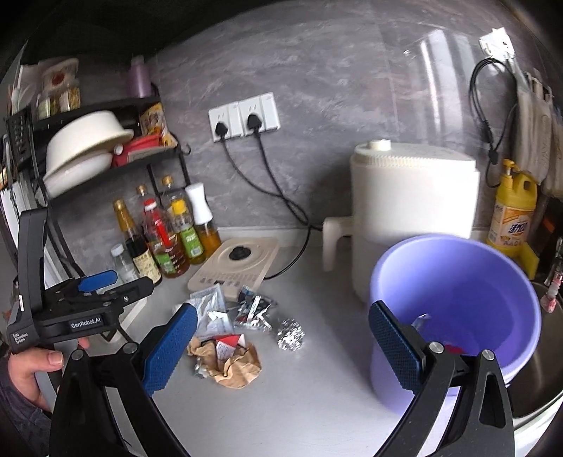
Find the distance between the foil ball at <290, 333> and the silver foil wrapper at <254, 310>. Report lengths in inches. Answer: 3.2
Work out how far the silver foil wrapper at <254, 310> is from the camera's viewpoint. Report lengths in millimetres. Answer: 348
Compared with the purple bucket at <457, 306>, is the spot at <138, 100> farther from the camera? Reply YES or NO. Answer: YES
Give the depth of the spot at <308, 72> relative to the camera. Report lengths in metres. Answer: 0.354
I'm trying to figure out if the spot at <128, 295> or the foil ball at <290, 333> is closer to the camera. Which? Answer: spot at <128, 295>
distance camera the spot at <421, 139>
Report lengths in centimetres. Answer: 35.6
